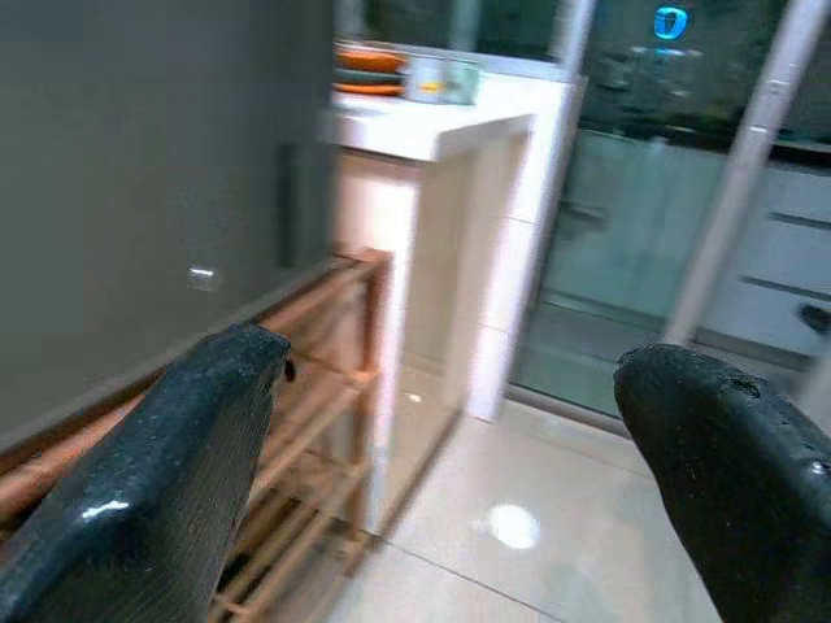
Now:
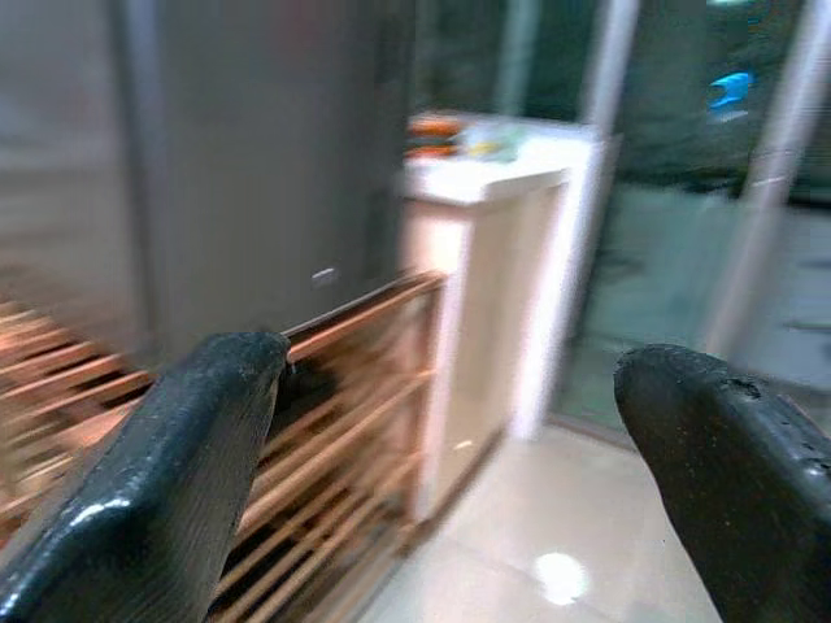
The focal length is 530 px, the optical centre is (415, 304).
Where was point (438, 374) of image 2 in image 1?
[383, 374]
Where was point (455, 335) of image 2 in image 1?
[404, 322]
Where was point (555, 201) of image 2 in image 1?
[516, 153]
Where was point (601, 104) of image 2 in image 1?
[569, 38]
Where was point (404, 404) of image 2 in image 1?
[346, 412]
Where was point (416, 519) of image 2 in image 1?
[364, 531]
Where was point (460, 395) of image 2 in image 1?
[411, 388]
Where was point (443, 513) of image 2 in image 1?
[394, 518]
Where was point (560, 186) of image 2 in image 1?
[522, 135]
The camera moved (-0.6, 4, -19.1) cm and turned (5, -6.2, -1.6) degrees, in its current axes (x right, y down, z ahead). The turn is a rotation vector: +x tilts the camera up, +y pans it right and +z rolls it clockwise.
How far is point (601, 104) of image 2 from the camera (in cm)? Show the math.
Match in image 1: (569, 38)
Lens distortion: small
With the camera's turn undone = (569, 38) rotated by (-5, 6.2, 1.6) degrees = (633, 90)
Parallax in x = 633 - 601 = 32 px
Pixels from centre = 633 - 415 = 218 px
Depth = (focal length * move right - pixels from centre * move ahead) / parallax = (530 * (-0.6) - 218 * (-19.1)) / 32 = (-318 - (-4163.8)) / 32 = 3845.8 / 32 = 120.2 cm
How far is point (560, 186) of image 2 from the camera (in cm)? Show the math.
Match in image 1: (522, 135)
Lens distortion: small
With the camera's turn undone = (522, 135) rotated by (-5, 6.2, 1.6) degrees = (584, 185)
Parallax in x = 584 - 560 = 24 px
Pixels from centre = 584 - 415 = 169 px
Depth = (focal length * move right - pixels from centre * move ahead) / parallax = (530 * (-0.6) - 169 * (-19.1)) / 24 = (-318 - (-3227.9)) / 24 = 2909.9 / 24 = 121.2 cm
